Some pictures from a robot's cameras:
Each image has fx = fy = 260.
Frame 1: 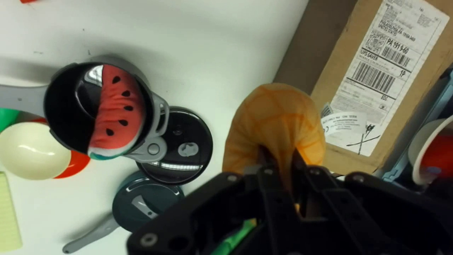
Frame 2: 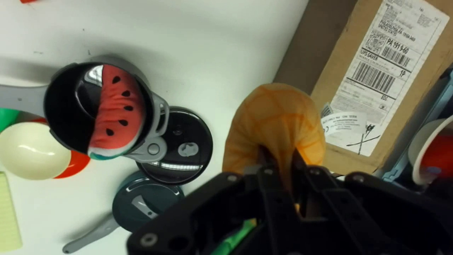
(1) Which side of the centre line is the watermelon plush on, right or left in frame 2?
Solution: left
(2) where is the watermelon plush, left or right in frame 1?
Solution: left
